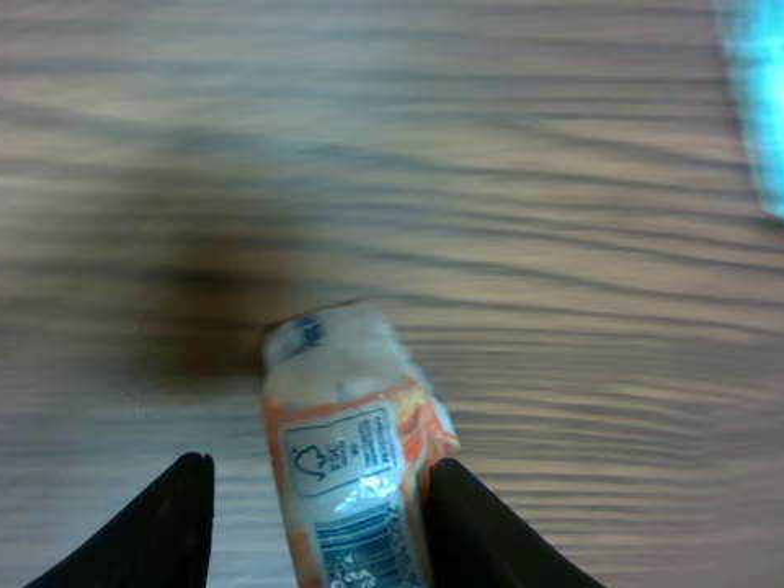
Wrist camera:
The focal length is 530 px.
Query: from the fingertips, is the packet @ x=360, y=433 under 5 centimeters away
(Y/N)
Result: Y
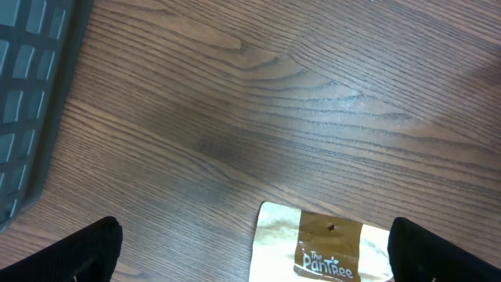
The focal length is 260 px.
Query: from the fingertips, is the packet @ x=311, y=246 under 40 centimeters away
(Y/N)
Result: Y
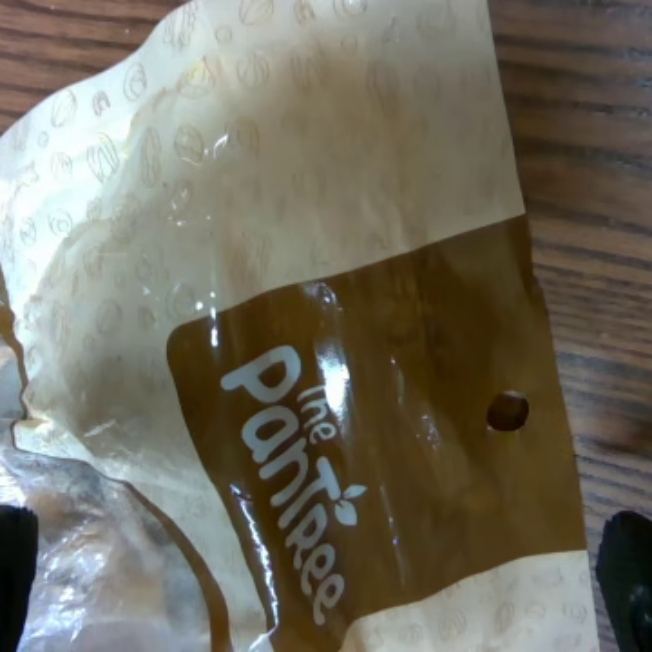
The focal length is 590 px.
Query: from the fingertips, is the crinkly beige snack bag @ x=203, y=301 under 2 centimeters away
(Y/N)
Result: N
